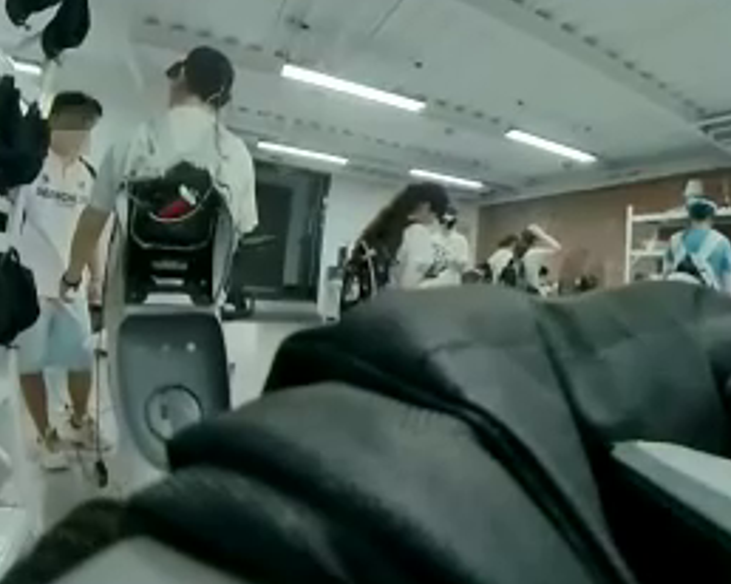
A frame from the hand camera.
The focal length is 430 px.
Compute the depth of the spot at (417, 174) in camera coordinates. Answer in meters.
5.021 meters
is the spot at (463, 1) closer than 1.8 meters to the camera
no
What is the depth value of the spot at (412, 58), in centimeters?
347.4 centimeters
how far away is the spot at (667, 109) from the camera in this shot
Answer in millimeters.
2887 millimeters
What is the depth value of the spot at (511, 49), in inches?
114.2 inches
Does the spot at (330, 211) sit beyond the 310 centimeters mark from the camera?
yes
